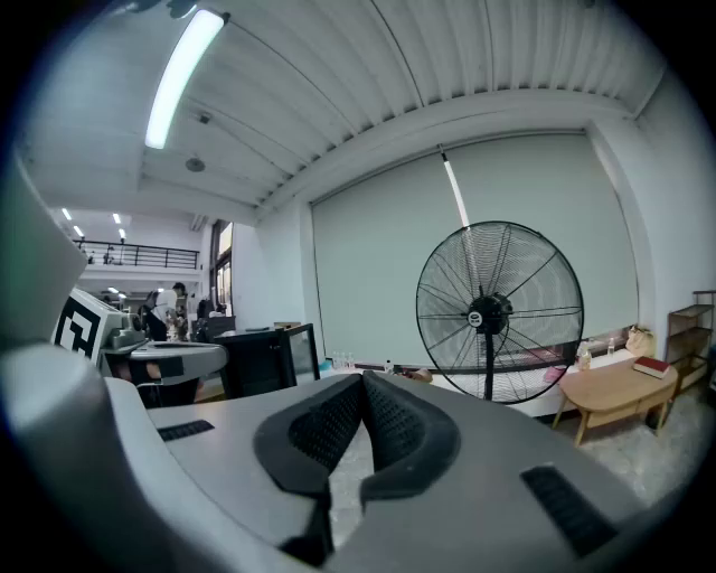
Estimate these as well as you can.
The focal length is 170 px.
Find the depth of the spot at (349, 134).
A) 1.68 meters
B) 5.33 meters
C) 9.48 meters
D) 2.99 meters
A
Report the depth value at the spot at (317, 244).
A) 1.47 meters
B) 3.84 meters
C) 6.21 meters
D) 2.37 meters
D
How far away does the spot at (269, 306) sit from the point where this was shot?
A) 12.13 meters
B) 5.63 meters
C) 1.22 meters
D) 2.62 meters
D
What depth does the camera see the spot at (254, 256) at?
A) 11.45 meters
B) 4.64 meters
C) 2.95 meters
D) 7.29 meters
C
